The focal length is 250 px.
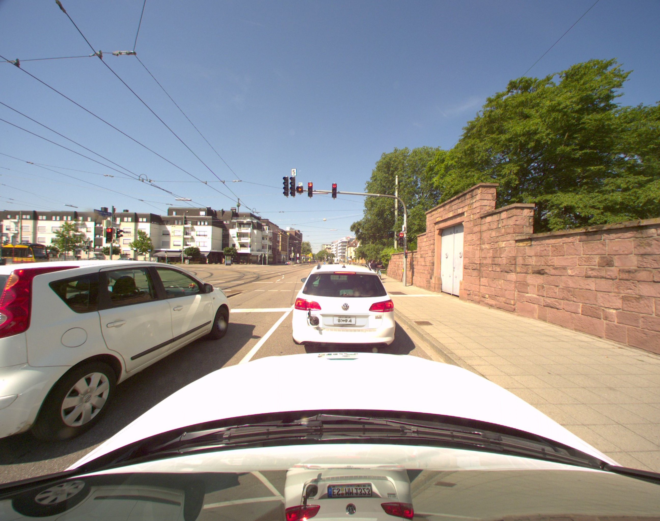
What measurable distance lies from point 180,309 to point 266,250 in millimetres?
75128

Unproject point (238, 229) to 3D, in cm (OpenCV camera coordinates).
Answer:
(-2698, -814, 6928)

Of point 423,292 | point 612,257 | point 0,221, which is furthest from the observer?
point 0,221

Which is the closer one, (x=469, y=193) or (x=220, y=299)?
(x=220, y=299)

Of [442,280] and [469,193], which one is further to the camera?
[442,280]

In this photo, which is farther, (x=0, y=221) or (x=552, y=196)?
(x=0, y=221)

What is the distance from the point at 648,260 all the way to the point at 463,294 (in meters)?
5.32

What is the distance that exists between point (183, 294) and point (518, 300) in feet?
24.5

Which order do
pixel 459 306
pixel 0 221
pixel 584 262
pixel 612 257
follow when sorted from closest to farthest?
pixel 612 257 < pixel 584 262 < pixel 459 306 < pixel 0 221

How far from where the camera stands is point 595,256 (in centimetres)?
444

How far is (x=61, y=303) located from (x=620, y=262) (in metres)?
7.32

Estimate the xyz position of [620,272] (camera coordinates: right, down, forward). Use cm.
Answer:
(469, 22, 405)

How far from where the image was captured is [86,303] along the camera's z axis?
2290 mm

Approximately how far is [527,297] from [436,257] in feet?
18.6

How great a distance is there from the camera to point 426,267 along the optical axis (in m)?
12.5

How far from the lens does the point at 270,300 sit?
9054 millimetres

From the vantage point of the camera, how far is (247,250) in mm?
69170

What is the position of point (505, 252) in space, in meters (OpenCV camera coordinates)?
(4.65, -0.18, 6.70)

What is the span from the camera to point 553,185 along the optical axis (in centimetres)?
1185

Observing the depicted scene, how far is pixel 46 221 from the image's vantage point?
203ft

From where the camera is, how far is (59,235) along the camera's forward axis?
52.1 meters

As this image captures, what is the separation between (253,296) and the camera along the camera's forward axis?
1042 cm

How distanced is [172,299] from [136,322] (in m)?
0.69
